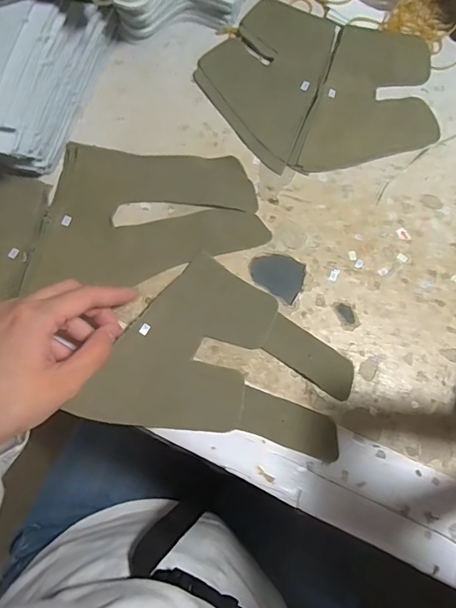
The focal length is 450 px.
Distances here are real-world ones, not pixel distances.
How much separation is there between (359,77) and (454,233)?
0.159m

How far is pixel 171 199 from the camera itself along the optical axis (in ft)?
1.185

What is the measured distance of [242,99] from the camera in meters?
0.387

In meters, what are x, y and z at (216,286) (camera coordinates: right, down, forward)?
(-0.008, -0.013, 0.341)

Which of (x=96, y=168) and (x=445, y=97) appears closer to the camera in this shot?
(x=96, y=168)

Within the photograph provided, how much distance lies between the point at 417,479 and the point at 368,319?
0.115m

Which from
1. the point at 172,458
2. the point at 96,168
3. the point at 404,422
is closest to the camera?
the point at 404,422

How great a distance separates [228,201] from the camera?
0.362 m

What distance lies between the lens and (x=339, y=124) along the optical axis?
38.0 cm

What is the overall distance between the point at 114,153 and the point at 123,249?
0.082 m

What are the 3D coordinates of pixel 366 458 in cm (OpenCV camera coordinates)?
(9.6, 10.7, 31.2)

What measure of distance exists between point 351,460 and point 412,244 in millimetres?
173

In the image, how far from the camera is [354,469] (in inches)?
12.23

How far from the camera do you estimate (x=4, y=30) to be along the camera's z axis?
0.271m

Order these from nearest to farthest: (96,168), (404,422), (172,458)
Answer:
1. (404,422)
2. (96,168)
3. (172,458)

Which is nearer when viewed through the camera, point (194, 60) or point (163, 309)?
point (163, 309)

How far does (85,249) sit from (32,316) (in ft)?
0.326

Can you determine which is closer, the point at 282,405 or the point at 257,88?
the point at 282,405

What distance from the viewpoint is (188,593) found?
315 mm

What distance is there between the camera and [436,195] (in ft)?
1.212

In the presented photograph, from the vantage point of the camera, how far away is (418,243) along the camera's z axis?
357mm

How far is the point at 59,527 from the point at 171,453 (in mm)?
130

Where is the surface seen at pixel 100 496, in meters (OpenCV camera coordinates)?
(-0.134, 0.202, 0.473)
